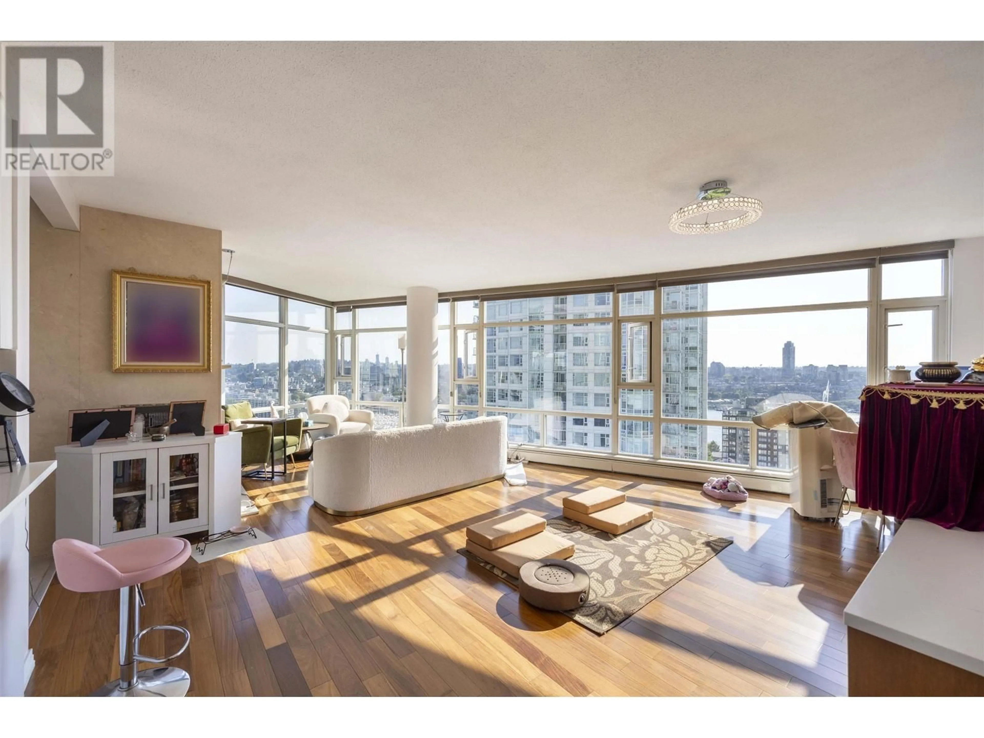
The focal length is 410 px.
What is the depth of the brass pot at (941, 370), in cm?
204.3
